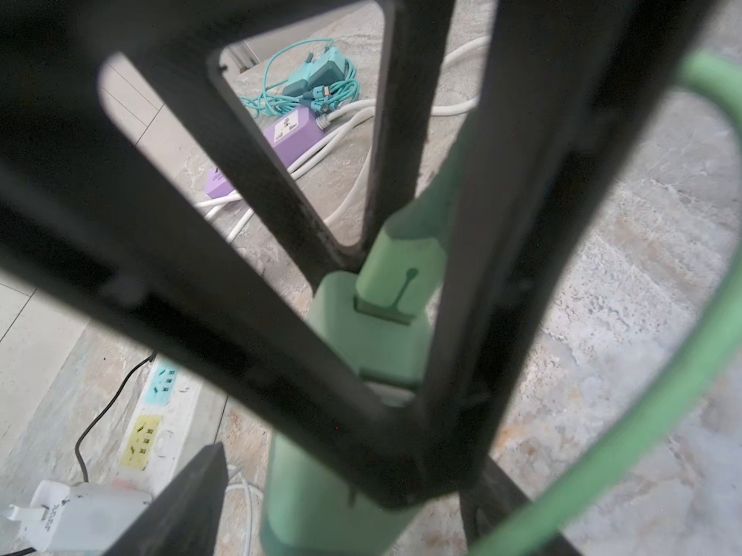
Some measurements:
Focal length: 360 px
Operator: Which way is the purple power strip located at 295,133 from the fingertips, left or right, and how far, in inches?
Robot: left by 1.8 inches
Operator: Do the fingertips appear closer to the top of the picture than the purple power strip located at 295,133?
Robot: no
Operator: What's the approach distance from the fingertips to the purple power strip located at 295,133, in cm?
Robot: about 34.1 centimetres
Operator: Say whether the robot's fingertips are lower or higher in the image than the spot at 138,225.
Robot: lower
